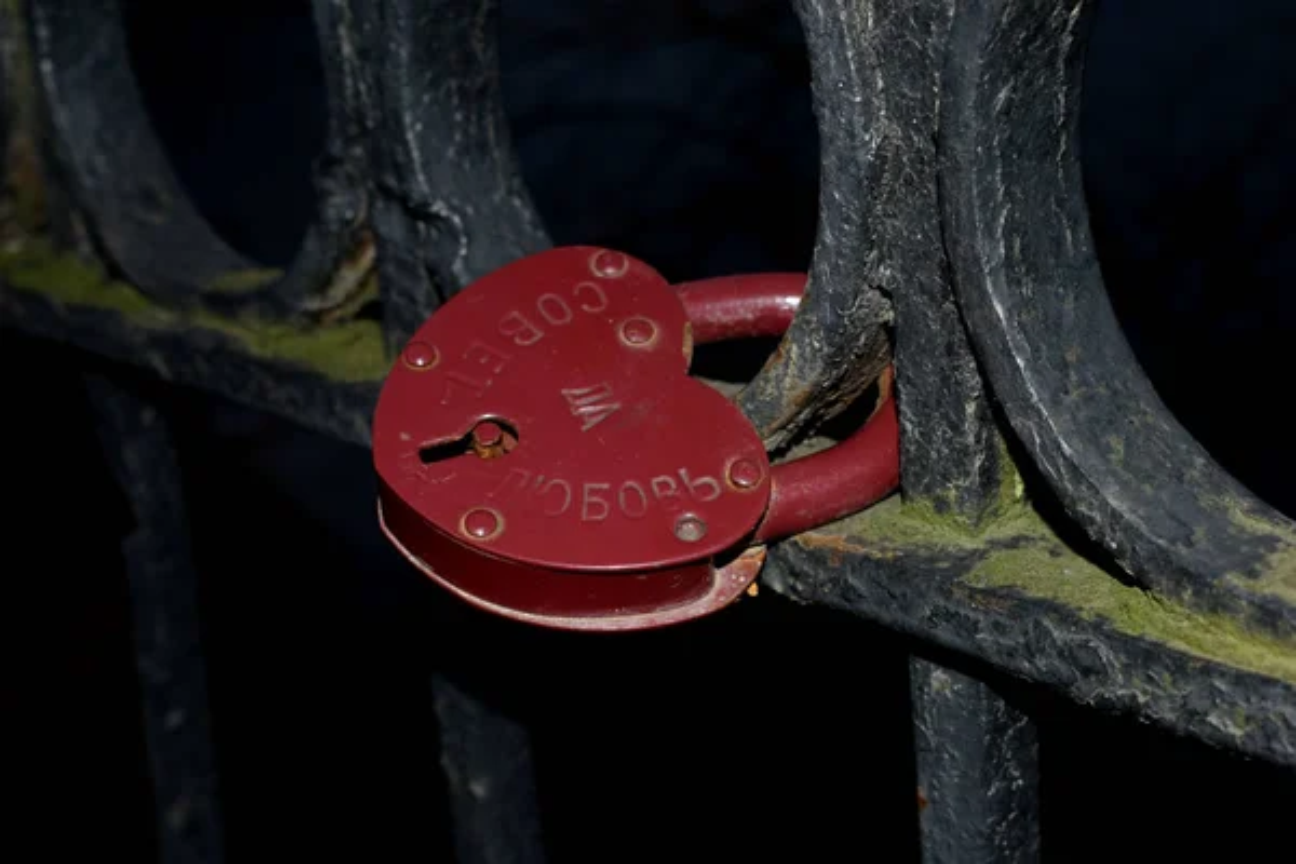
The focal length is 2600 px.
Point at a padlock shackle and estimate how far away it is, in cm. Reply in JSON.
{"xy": [826, 467], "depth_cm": 48.7}
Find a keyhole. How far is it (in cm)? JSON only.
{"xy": [476, 443], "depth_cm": 48.7}
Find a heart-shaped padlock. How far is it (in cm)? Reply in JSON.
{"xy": [599, 446], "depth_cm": 48.2}
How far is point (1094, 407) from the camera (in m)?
0.452
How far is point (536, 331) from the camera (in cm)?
50.2
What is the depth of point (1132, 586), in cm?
45.4
